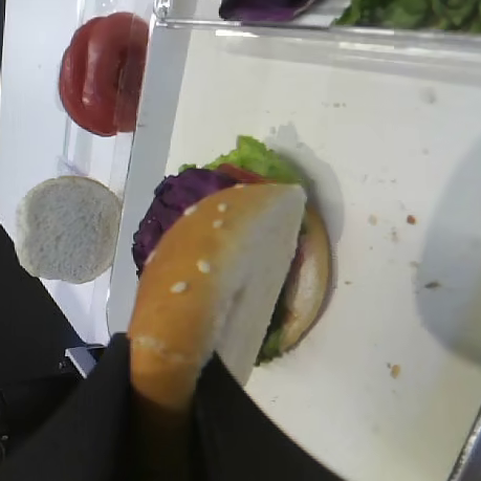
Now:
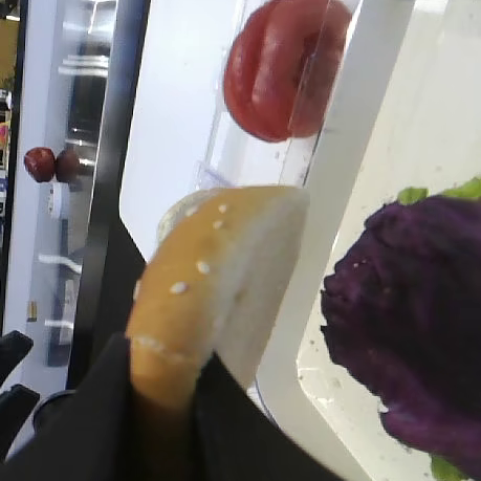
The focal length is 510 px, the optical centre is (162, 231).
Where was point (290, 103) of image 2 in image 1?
[113, 104]
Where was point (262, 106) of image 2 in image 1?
[91, 107]
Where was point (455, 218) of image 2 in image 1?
[199, 181]
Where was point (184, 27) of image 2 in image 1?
[36, 35]
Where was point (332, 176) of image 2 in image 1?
[149, 160]
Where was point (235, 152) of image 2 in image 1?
[85, 146]
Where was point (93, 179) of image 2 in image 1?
out of view
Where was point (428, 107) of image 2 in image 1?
[204, 105]
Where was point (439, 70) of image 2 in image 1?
[208, 78]
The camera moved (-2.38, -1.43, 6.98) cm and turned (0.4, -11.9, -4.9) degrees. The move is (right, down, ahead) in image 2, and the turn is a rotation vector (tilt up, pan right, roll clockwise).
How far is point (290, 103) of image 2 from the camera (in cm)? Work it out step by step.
In image 1: (113, 104)
Lens distortion: small
Without the rotation = (113, 104) rotated by (-0.4, 11.9, 4.9) degrees = (230, 108)
Parallax in x = 230 − 290 = -60 px
Pixels from centre = 230 − 162 = 68 px
Depth = (focal length × move right − pixels from centre × move ahead) ÷ parallax = (510 × (-2.38) − 68 × 6.98) ÷ (-60) = (-1213.8 − 474.64) ÷ (-60) = -1688.44 ÷ (-60) = 28.1 cm
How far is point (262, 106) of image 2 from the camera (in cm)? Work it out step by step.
In image 1: (91, 107)
Lens distortion: small
Without the rotation = (91, 107) rotated by (-0.4, 11.9, 4.9) degrees = (208, 110)
Parallax in x = 208 − 262 = -54 px
Pixels from centre = 208 − 162 = 46 px
Depth = (focal length × move right − pixels from centre × move ahead) ÷ parallax = (510 × (-2.38) − 46 × 6.98) ÷ (-54) = (-1213.8 − 321.08) ÷ (-54) = -1534.88 ÷ (-54) = 28.4 cm
